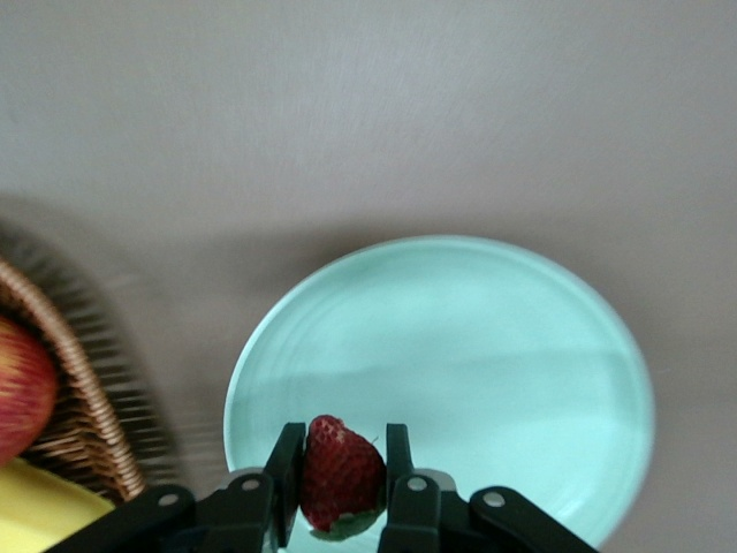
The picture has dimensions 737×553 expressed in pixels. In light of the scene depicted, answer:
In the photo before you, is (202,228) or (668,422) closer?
(202,228)

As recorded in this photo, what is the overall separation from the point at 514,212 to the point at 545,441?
11.9 cm

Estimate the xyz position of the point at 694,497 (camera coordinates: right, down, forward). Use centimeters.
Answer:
(17.8, 11.9, 24.4)

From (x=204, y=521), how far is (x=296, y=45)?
7.12 inches

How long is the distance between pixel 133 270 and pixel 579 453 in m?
0.24

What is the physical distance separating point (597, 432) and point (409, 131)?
0.561 ft

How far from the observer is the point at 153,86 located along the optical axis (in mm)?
197

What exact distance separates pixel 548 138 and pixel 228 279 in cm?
16.3

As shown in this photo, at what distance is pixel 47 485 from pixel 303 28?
0.24 metres

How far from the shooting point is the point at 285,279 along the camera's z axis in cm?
21.8

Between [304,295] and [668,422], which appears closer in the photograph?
[304,295]

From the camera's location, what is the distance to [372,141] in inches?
7.91

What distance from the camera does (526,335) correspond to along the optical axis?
0.22 metres

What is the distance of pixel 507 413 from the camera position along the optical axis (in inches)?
8.98

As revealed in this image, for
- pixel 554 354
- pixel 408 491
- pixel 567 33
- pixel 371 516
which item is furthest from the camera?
pixel 554 354

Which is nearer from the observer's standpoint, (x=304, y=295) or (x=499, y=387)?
(x=304, y=295)

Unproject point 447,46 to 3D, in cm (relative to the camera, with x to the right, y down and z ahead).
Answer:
(3.2, -10.1, 19.0)

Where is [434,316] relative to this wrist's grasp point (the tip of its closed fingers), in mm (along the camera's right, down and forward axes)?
(41, -45, 52)

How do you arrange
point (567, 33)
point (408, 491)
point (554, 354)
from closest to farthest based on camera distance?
point (408, 491) < point (567, 33) < point (554, 354)

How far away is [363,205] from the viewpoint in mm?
208

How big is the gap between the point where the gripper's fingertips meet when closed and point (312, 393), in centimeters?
6.6

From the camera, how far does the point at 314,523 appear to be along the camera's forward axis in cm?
14.3

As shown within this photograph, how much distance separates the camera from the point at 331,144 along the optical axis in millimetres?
202

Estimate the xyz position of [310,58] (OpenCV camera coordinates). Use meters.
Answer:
(-0.027, -0.097, 0.193)

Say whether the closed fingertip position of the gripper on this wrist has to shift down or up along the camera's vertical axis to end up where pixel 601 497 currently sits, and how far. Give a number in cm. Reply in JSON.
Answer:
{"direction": "down", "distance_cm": 4.5}

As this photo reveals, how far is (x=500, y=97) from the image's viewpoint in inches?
7.67

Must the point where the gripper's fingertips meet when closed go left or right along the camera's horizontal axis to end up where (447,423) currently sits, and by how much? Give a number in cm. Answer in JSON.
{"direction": "right", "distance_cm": 4.9}
